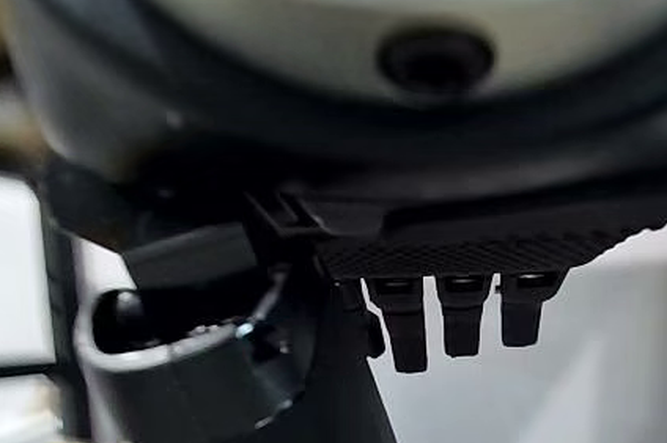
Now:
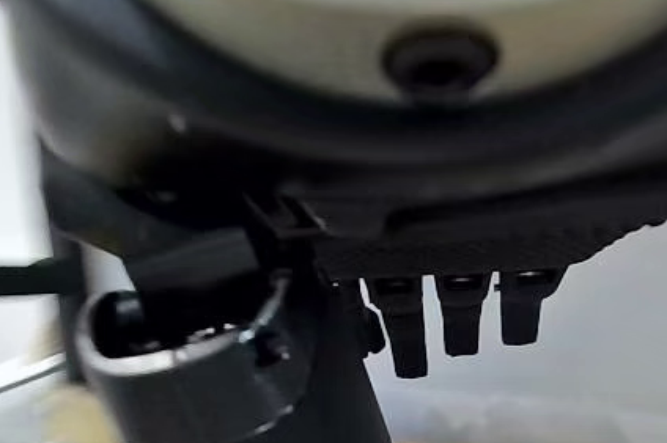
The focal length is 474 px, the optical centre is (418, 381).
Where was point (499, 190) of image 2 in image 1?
on the gripper
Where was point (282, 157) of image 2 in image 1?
on the gripper
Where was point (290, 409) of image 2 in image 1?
on the gripper
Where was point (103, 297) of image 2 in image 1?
on the gripper
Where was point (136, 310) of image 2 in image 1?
on the gripper
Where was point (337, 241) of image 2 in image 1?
on the gripper
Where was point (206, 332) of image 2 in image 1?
on the gripper
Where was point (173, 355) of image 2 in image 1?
on the gripper
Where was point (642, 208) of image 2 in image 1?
on the gripper
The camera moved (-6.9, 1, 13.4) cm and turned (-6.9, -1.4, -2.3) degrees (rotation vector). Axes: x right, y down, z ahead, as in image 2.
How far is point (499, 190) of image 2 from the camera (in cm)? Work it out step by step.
Same point in image 1: it moves with the camera, so can't triangulate
Estimated depth ≈ 5.1 cm
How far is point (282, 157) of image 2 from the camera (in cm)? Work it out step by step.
Same point in image 1: it moves with the camera, so can't triangulate
Estimated depth ≈ 4.7 cm
